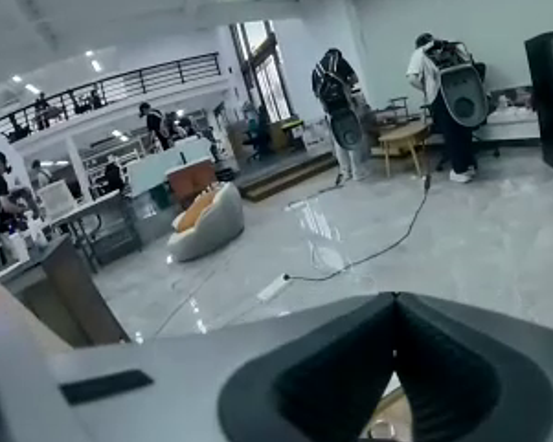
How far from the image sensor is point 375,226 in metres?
2.02

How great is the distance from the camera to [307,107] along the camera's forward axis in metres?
5.31

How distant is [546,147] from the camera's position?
1.47 metres

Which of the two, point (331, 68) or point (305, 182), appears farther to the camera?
point (305, 182)

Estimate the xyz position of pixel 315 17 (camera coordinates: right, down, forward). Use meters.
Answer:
(0.406, -3.474, 4.047)

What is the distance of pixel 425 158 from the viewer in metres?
3.02

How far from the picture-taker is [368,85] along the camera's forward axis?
12.878ft

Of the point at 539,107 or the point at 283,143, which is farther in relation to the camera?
the point at 283,143

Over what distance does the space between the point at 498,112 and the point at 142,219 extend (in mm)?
5058

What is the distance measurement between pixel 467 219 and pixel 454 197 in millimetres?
413

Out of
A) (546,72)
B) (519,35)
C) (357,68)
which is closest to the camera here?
(546,72)

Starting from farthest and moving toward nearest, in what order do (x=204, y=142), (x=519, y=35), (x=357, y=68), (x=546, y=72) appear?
(x=204, y=142)
(x=357, y=68)
(x=519, y=35)
(x=546, y=72)

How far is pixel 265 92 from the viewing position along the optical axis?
6889mm

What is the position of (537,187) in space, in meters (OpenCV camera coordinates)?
(1.771, -0.152, 1.345)

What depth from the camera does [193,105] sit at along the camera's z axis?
7546mm

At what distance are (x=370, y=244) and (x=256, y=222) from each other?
169.4 centimetres

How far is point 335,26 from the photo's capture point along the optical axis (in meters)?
3.74

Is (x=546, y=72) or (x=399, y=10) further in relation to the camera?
(x=399, y=10)

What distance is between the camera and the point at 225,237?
301.1 centimetres

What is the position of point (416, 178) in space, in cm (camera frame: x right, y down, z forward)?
(138.8, -40.1, 254.6)

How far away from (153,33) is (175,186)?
2.37 meters

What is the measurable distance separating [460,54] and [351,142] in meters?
1.64

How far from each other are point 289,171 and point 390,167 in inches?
69.66
